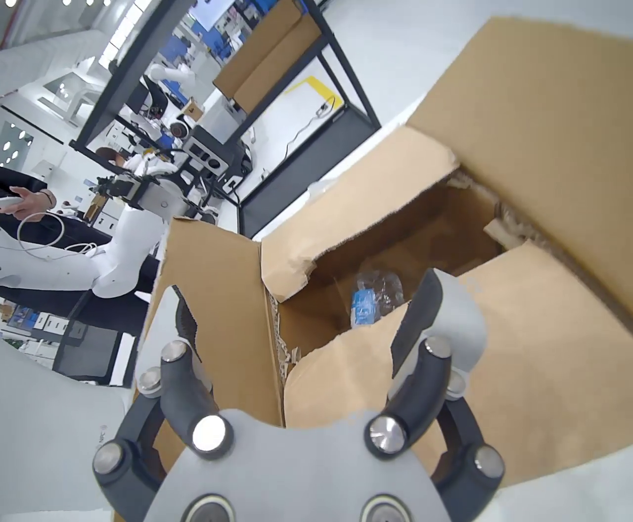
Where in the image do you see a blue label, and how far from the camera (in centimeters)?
[368, 299], 30.3 centimeters

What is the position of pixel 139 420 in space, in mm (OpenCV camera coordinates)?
(-51, 47, 69)

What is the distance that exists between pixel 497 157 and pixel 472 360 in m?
0.17

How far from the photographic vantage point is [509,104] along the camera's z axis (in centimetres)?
17.1

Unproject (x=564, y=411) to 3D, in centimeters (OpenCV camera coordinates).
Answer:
(11.4, 6.7, 9.8)

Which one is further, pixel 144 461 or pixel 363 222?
pixel 363 222

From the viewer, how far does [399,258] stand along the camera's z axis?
36.6cm

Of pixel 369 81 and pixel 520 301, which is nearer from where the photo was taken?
pixel 520 301

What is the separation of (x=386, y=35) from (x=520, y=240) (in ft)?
8.82

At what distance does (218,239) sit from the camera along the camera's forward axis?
280mm

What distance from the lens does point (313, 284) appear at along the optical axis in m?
0.38

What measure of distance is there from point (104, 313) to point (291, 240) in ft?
2.34

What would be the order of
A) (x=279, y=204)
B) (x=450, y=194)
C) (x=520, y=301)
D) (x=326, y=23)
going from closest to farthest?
1. (x=520, y=301)
2. (x=450, y=194)
3. (x=326, y=23)
4. (x=279, y=204)

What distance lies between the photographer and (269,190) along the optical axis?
3.584 ft

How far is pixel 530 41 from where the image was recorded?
16.6cm

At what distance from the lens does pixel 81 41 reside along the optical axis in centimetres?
323.9

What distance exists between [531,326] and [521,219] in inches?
2.99

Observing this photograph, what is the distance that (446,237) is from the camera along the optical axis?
1.089ft
